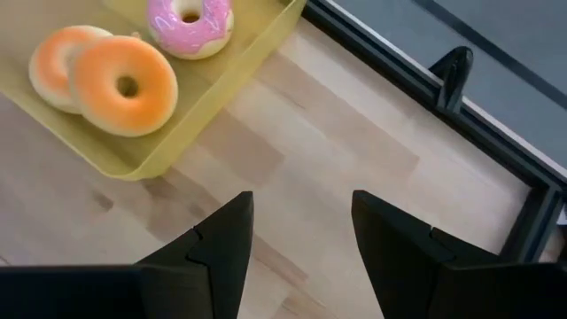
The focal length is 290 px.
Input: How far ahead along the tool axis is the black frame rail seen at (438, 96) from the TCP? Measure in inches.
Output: 8.3in in the pointing direction.
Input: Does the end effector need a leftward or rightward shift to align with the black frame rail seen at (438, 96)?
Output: Right, no doubt.
